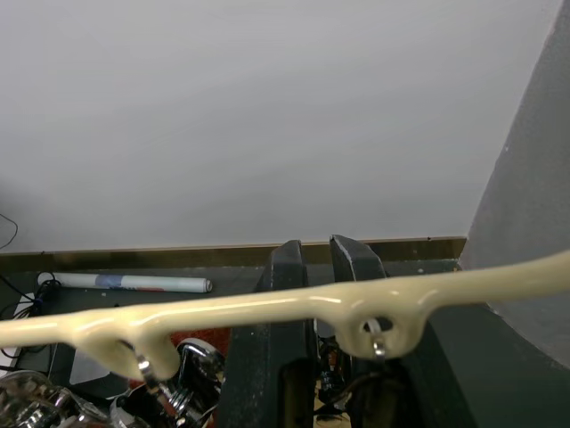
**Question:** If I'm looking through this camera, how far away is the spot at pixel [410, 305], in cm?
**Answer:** Roughly 6.6 cm.

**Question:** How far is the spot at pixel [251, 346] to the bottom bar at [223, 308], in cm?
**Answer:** Estimated: 0.8 cm.

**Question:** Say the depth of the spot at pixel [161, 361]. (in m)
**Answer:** Estimated at 0.068 m.

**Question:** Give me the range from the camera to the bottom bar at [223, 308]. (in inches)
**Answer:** Depth: 2.4 in.

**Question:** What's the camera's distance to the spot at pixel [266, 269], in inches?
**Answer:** It's about 3.3 in away.

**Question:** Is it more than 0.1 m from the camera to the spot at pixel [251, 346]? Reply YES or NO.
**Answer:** NO

